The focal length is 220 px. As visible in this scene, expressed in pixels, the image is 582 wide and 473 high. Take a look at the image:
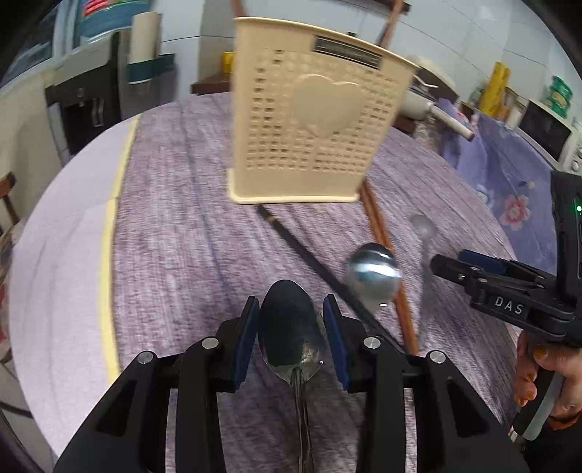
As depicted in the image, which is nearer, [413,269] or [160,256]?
[160,256]

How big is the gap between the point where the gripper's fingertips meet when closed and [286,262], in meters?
0.040

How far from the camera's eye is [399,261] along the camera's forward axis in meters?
0.185

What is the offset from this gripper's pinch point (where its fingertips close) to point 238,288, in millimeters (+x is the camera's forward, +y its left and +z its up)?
(12, 35, 6)

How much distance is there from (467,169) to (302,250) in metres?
0.846

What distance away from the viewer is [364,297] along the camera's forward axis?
14.7 centimetres

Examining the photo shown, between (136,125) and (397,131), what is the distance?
0.576 m

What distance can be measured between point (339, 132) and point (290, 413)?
0.197m

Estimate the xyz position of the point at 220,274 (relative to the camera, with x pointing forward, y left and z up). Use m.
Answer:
(0.147, 0.049, -0.021)

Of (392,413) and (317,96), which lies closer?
(392,413)

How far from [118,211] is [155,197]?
1.61 inches

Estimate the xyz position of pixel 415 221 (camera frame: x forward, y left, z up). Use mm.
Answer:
(229, -144, 26)

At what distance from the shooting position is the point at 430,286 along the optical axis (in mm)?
172

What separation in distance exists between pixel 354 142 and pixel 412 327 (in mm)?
156

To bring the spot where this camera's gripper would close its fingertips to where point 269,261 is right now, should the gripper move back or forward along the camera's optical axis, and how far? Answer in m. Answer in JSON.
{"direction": "forward", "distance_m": 0.031}

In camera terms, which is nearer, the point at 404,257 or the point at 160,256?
the point at 160,256

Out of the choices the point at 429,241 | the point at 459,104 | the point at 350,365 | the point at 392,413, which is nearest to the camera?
the point at 392,413

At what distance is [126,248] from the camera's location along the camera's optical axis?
142mm

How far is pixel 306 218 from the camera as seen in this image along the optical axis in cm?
19.8

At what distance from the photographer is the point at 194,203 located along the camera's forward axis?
0.185 m

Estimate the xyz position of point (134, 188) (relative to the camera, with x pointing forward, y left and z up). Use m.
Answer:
(0.185, 0.164, 0.058)

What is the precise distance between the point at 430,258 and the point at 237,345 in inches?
7.98

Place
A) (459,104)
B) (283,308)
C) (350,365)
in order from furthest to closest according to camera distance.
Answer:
1. (459,104)
2. (283,308)
3. (350,365)

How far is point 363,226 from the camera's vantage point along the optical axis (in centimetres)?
20.5

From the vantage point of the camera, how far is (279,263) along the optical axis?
0.531 feet

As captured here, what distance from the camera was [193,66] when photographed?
1.782 feet

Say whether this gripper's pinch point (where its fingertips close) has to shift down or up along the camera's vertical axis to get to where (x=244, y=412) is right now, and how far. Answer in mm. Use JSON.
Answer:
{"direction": "down", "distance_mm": 57}
